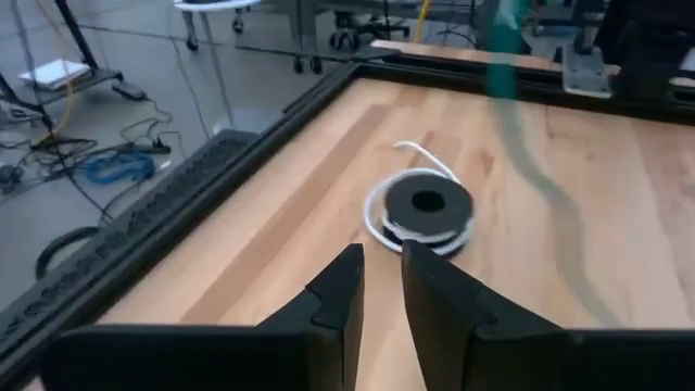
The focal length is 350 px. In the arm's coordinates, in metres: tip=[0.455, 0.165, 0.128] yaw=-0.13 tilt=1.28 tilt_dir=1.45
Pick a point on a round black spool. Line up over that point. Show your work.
Round black spool: at (428, 202)
Going straight down, the gripper lands: below the picture
Error right in the picture ~ 0.049 m
Error up in the picture ~ 0.147 m
Picture right, in the arm's axes = (cos(yaw), sin(yaw)) = (cos(-0.13), sin(-0.13)) = (0.992, -0.130)
Picture up, in the arm's axes = (-sin(yaw), cos(yaw)) = (0.130, 0.992)
Move = error right * picture right + error up * picture up = 0.049 * (0.992, -0.130) + 0.147 * (0.130, 0.992) = (0.068, 0.139) m
Target = tip + move = (0.455, 0.165) + (0.068, 0.139) = (0.523, 0.304) m
Distance to move = sqrt(0.068**2 + 0.139**2) = 0.155 m
Lined up to begin with (within 0.02 m)? 0.155 >= 0.02, so no
